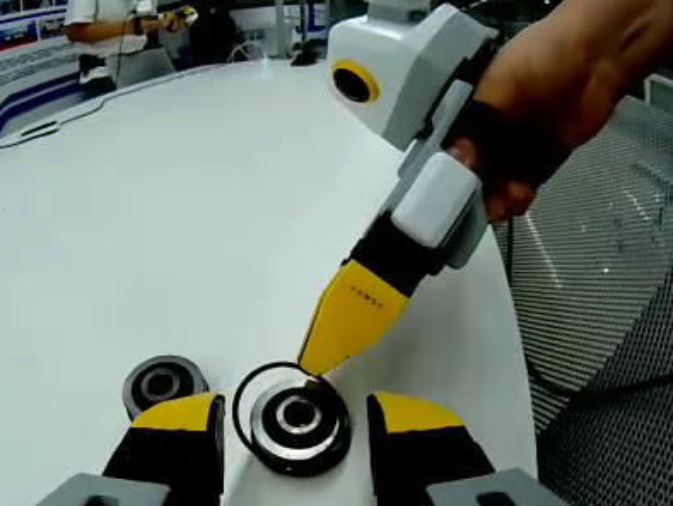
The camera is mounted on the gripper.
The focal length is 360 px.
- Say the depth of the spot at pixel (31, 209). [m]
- The camera is separated from the spot at pixel (31, 209) by 0.326 m.
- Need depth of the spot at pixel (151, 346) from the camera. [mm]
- The spot at pixel (151, 346) sits 190 mm from the camera.
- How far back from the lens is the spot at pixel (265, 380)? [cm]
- The range from the camera to the spot at pixel (265, 380) is 17.9 cm.
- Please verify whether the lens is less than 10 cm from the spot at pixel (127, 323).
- no
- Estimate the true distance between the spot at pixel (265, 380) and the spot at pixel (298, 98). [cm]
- The distance separating the spot at pixel (265, 380) and the spot at pixel (298, 98) is roughly 68.5 cm.
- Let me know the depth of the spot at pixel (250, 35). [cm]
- The distance from the camera to the spot at pixel (250, 35) is 222.9 cm.
